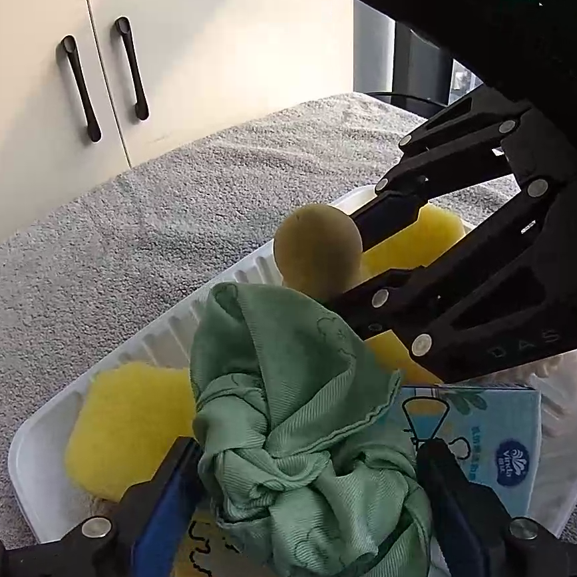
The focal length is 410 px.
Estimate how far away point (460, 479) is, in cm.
9.2
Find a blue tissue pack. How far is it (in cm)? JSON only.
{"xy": [498, 442], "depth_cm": 13.3}
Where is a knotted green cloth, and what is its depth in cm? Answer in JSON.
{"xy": [305, 449], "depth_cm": 9.7}
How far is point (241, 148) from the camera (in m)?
0.355
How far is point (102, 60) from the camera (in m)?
0.322
